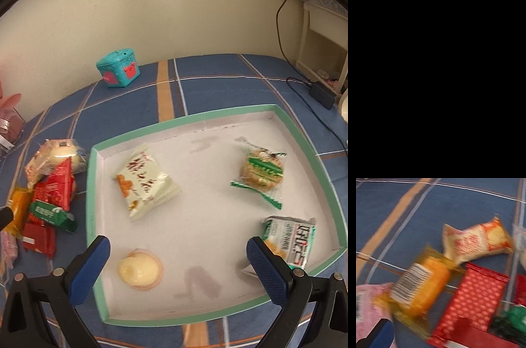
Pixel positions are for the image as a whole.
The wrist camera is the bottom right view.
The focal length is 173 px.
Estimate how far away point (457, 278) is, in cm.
23.1
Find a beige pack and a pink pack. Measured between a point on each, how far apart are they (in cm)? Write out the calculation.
Beige pack: pixel (478, 242), depth ~ 22.7 cm
Pink pack: pixel (368, 312), depth ~ 16.9 cm
Gap across the image ~ 15.2 cm
Depth gap = 22.7 - 16.9 = 5.8 cm
Distance = sqrt(gap across the image**2 + depth gap**2) = sqrt(15.2**2 + 5.8**2) = 16.3 cm
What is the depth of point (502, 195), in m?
0.333
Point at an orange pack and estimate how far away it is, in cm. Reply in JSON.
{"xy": [421, 290], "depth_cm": 17.4}
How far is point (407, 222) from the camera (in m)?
0.287
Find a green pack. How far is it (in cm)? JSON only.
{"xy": [520, 326], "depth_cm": 15.8}
